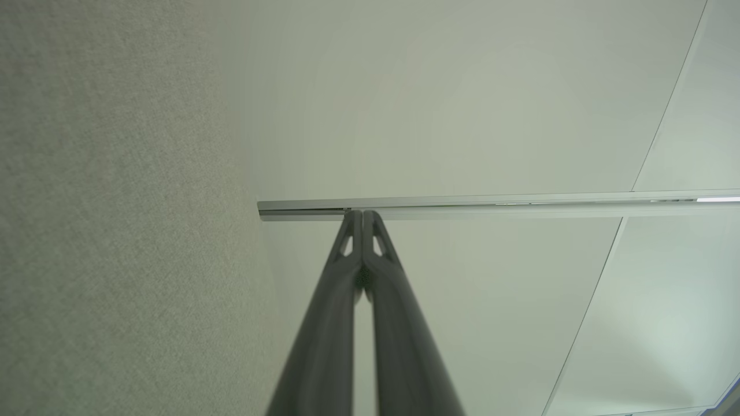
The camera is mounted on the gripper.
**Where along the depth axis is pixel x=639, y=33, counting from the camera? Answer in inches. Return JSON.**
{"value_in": 22.3}

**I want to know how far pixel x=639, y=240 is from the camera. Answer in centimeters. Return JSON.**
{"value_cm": 71.8}

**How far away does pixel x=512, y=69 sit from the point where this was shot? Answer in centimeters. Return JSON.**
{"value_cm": 60.4}

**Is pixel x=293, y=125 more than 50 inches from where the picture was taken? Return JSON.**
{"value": false}

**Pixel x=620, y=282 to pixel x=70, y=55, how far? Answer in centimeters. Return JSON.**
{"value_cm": 111.4}

